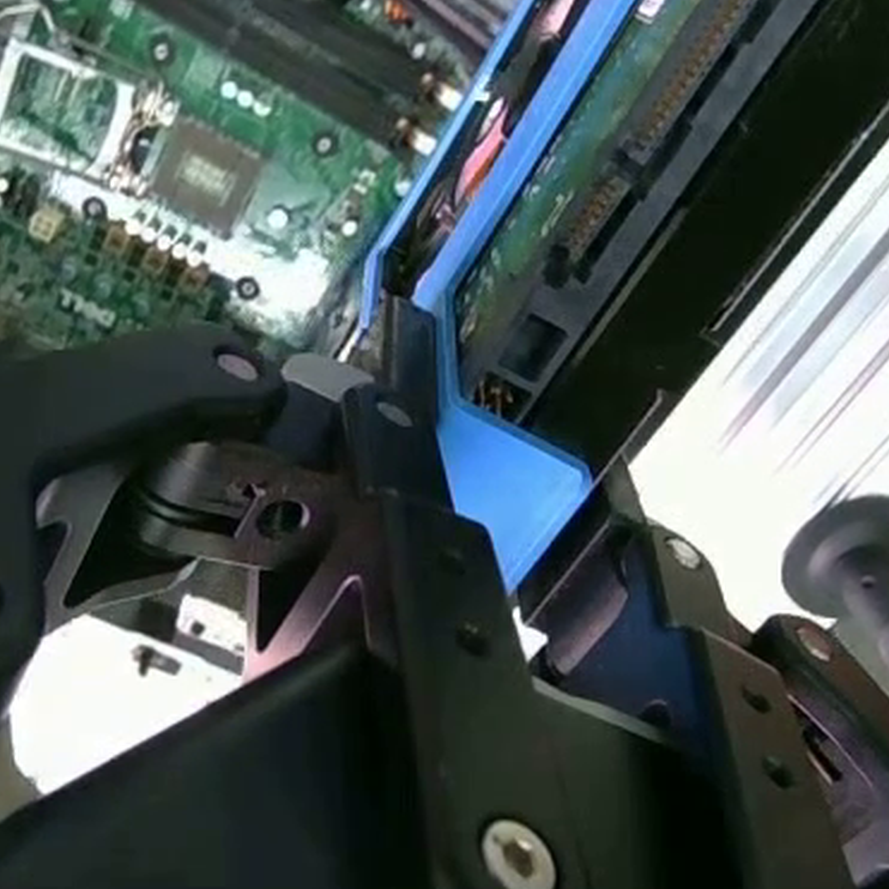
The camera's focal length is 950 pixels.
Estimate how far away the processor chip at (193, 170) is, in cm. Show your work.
Actual size ≈ 4.0 cm
Opposite edges: (163, 155), (248, 200)
Size in pixels = √((248 - 163)² + (200 - 155)²) = 96 px
Depth = focal length · actual size / size in pixels = 950 · 4.0 / 96 = 39.6 cm
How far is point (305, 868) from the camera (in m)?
0.06
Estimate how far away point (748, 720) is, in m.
0.09
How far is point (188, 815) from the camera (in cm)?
6.4
